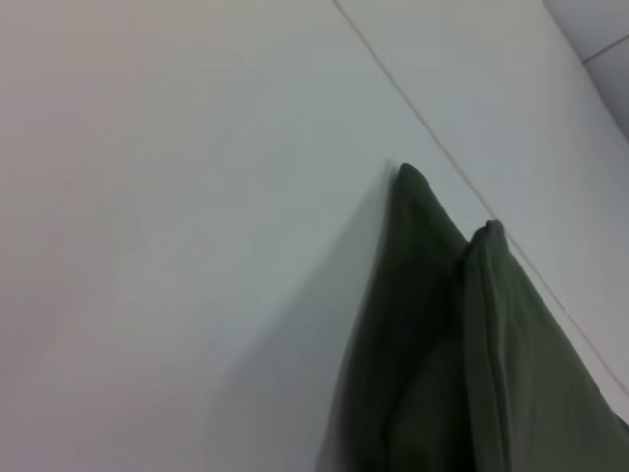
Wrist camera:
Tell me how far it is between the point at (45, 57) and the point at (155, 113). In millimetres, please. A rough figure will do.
37 mm
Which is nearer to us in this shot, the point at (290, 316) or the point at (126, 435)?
Pretty sure it's the point at (126, 435).
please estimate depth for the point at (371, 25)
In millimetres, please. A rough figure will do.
Approximately 376 mm.
